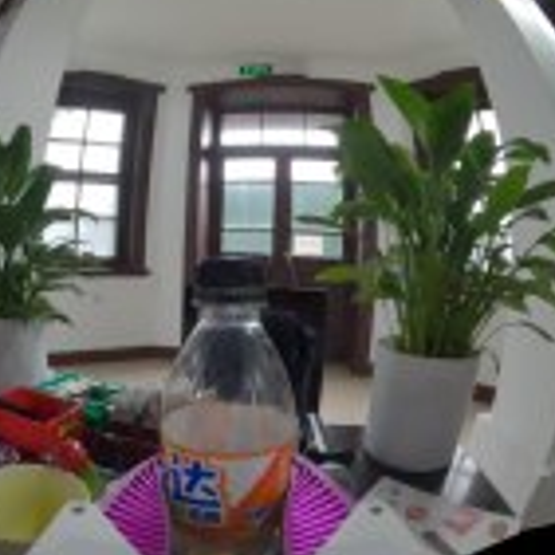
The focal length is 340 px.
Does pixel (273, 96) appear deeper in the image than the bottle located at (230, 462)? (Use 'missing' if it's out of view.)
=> Yes
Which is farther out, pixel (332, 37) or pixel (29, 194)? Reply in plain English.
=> Comparing how far pixel (332, 37) and pixel (29, 194) are from the camera, the farther is pixel (332, 37).
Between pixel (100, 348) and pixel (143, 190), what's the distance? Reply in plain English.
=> The estimated distance from pixel (143, 190) to pixel (100, 348) is 164 cm.
